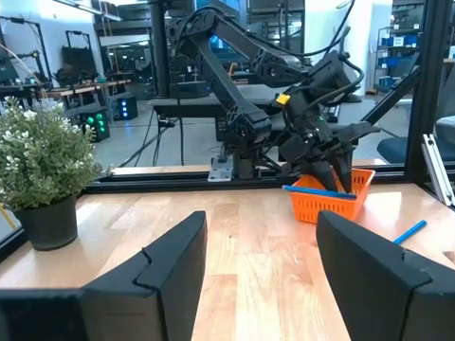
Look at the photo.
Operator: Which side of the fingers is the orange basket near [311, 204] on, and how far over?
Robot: 11.0 cm right.
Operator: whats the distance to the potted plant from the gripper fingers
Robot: 38.5 cm.
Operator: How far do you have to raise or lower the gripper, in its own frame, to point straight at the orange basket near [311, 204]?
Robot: 16.1 cm down.
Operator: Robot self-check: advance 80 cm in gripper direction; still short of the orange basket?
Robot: Nope.
